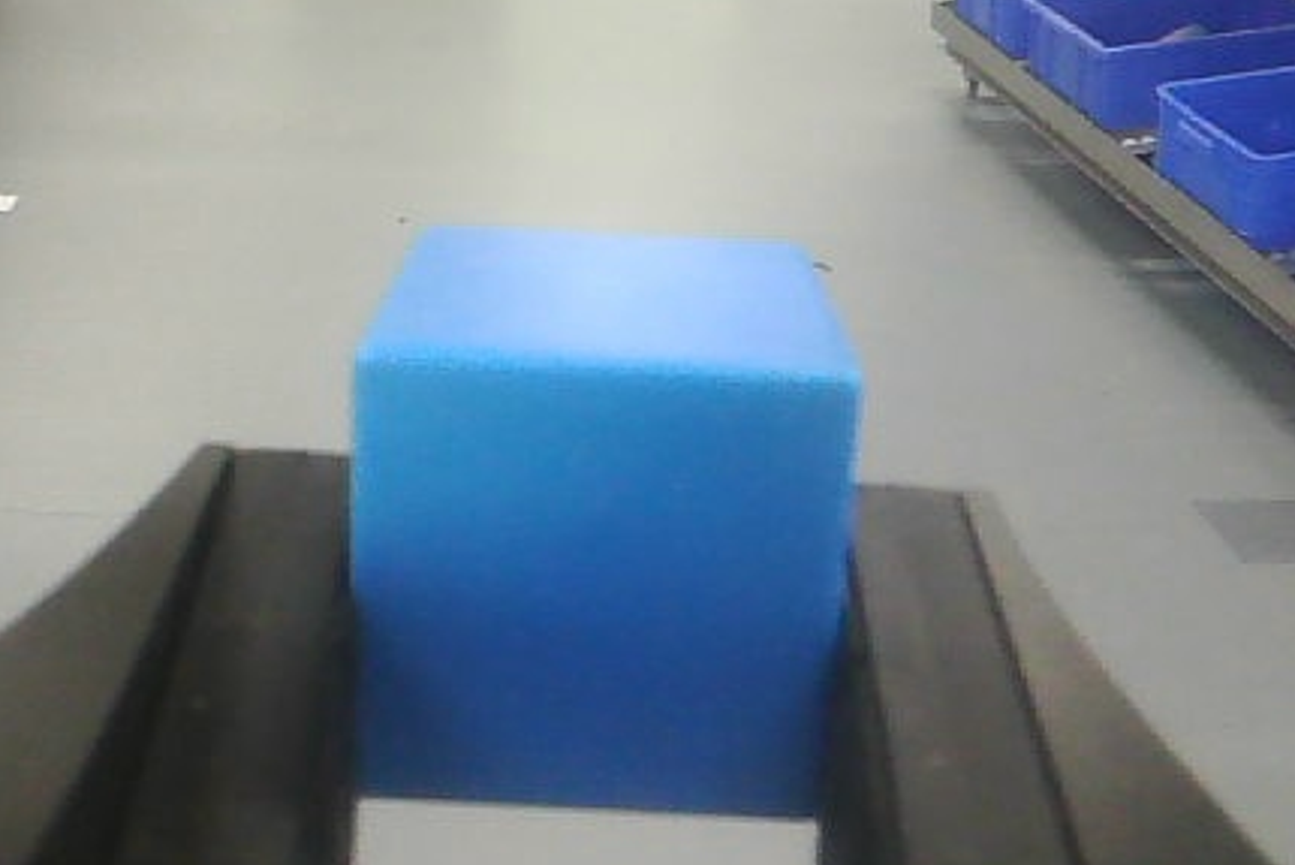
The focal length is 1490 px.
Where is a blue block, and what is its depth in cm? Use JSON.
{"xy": [606, 426], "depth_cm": 9.5}
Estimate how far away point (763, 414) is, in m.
0.095
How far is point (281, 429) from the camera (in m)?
1.966
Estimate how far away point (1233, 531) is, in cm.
189.0
